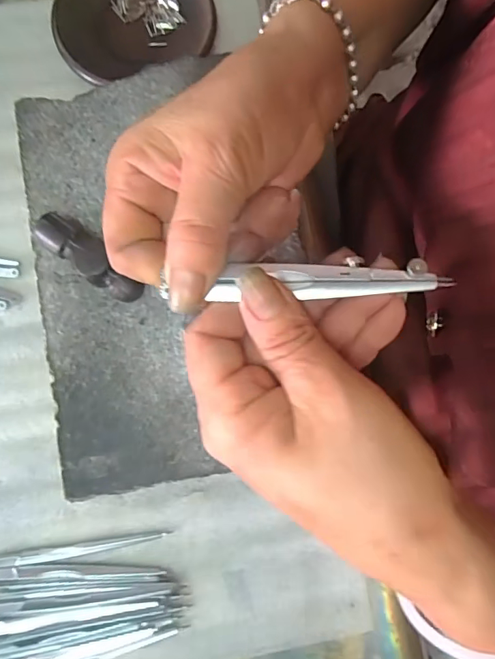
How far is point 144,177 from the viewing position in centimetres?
17.8

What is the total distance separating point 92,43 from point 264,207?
24.4 cm

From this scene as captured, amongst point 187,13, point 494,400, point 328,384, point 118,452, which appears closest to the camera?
point 328,384

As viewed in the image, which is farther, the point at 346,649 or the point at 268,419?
the point at 346,649

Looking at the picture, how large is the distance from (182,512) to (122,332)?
124 mm

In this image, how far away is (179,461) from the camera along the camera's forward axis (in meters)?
0.24

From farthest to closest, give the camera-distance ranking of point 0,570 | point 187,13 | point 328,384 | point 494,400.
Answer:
point 187,13 → point 0,570 → point 494,400 → point 328,384

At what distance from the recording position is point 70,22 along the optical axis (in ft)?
1.06

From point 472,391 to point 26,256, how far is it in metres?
0.28

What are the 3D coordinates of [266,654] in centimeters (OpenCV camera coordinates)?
(1.1, 19.5, 28.7)

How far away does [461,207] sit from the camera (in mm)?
206

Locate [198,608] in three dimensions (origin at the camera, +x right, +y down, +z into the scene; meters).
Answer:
(-0.031, 0.168, 0.286)

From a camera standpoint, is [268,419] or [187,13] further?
[187,13]

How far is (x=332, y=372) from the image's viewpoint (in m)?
0.16

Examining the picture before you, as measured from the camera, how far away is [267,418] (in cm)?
15.9

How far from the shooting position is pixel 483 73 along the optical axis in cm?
19.4

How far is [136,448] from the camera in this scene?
0.24 metres

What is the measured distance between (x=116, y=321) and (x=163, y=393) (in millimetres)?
47

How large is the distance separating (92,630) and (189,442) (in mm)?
132

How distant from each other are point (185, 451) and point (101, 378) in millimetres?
59

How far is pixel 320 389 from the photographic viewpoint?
15.5 centimetres

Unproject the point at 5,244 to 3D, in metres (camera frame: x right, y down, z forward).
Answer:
(-0.164, -0.057, 0.306)

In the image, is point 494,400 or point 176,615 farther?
point 176,615
